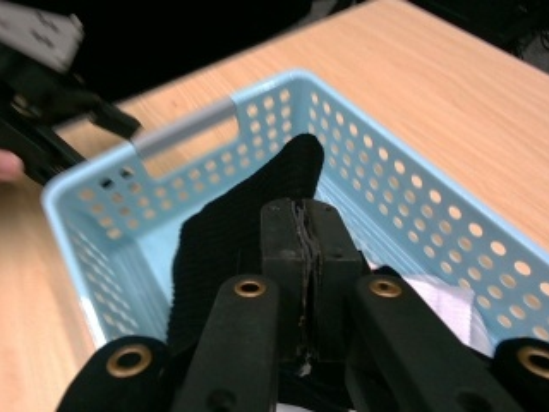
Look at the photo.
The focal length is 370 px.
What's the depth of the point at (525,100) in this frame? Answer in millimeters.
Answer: It's 384 mm away.
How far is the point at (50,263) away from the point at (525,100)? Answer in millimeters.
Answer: I get 473 mm.
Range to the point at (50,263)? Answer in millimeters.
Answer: About 297 mm from the camera.
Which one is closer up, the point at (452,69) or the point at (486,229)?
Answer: Going with the point at (486,229).
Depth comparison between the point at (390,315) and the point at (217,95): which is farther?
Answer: Probably the point at (217,95).
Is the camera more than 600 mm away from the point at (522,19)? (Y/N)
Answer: Y
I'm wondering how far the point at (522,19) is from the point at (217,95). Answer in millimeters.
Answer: Around 1524 mm, point to point.
